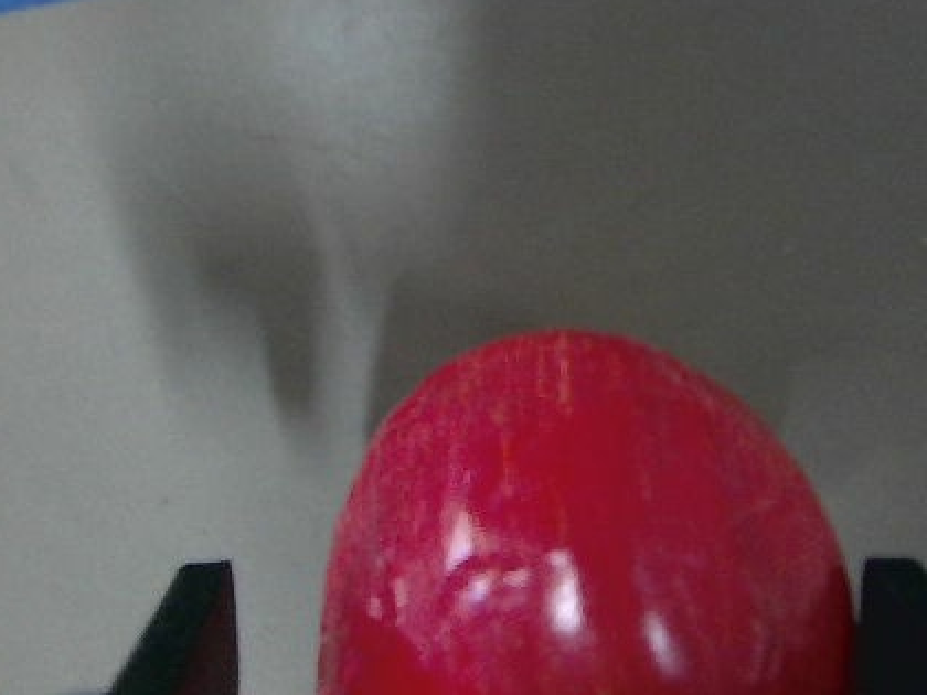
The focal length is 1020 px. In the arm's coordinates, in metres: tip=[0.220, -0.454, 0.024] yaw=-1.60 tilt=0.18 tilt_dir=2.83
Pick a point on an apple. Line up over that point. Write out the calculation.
Apple: pixel (588, 532)
Where the gripper would land: (549, 484)
Error right in the image ≈ 0.004 m
Error up in the image ≈ 0.024 m, ignoring height (the point only appears below the landing spot because of the viewpoint)
Image right, in the arm's axes = (cos(yaw), sin(yaw)) = (cos(-1.60), sin(-1.60)) = (-0.029, -1.000)
Image up, in the arm's axes = (-sin(yaw), cos(yaw)) = (1.000, -0.029)
Move = error right × image right + error up × image up = 0.004 × (-0.029, -1.000) + 0.024 × (1.000, -0.029) = (0.024, -0.005) m
Goal = tip + move = (0.220, -0.454) + (0.024, -0.005) = (0.244, -0.459) m
Length of the move = √(0.024² + (-0.005)²) = 0.025 m
Lined up before the move (within 0.02 m)? 0.025 ≥ 0.02, so no
